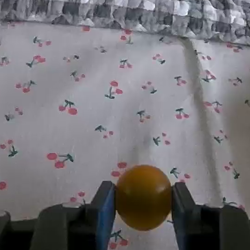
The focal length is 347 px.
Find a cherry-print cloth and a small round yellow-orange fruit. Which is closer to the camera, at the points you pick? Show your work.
Cherry-print cloth: pixel (9, 122), depth ≈ 23.7 cm
Small round yellow-orange fruit: pixel (142, 203), depth ≈ 14.1 cm
Compare the depths: 14.1 < 23.7
Answer: small round yellow-orange fruit
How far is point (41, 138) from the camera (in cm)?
23.2
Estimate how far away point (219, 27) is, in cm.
35.0
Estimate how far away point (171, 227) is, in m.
0.20
